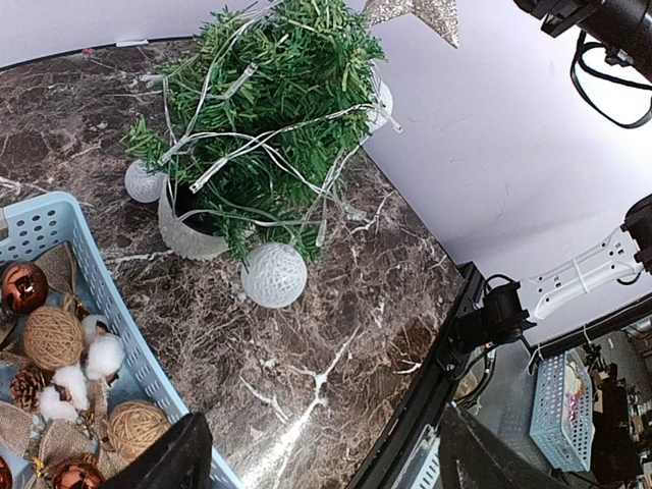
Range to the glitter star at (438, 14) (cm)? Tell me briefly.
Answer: 16.9 centimeters from the camera.
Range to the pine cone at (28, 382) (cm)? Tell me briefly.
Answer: 19.5 centimeters from the camera.
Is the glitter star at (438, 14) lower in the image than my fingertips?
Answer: No.
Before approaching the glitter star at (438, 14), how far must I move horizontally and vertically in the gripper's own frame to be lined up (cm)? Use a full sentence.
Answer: It's 6.9 centimeters right and 14.4 centimeters up in the gripper's frame.
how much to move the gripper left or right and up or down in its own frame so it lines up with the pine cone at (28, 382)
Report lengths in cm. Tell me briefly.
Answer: Go 23.1 centimeters left and 9.1 centimeters down.
